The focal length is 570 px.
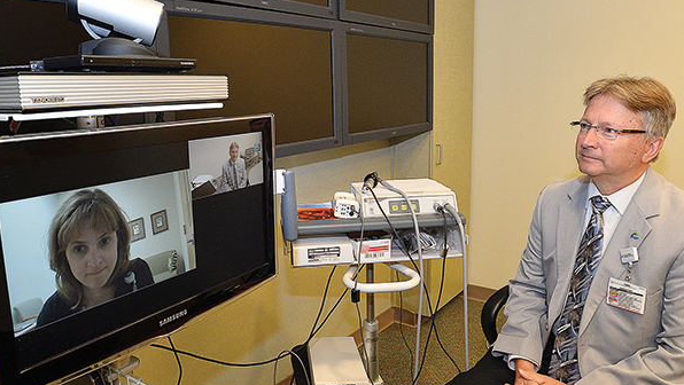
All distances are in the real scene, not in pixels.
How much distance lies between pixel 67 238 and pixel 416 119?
2.16 metres

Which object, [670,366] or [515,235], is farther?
[515,235]

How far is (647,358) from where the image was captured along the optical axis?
155cm

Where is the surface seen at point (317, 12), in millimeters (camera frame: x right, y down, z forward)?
(-91, -661, 2138)

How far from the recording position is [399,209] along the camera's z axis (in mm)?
1719

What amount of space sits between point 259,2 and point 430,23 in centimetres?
136

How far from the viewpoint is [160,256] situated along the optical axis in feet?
3.99

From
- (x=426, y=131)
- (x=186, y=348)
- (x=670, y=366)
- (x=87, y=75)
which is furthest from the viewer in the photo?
(x=426, y=131)

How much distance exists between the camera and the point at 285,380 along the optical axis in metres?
2.58

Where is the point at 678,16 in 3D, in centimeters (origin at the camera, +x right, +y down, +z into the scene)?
(169, -88, 294)

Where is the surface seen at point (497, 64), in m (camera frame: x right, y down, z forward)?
(0.93, -0.76, 3.49)

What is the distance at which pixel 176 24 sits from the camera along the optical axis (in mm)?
1602

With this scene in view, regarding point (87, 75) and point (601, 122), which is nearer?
point (87, 75)

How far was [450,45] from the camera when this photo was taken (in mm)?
3268

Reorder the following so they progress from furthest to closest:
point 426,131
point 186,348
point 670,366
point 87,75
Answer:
1. point 426,131
2. point 186,348
3. point 670,366
4. point 87,75

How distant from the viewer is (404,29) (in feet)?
8.99

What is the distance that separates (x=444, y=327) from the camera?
3274 mm

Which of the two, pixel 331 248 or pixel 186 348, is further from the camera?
pixel 186 348

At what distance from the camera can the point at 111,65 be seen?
1.02 meters

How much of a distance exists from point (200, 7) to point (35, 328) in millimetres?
1030

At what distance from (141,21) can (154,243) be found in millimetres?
452

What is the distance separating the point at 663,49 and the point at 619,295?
1.92 m

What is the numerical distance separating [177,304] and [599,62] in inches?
109
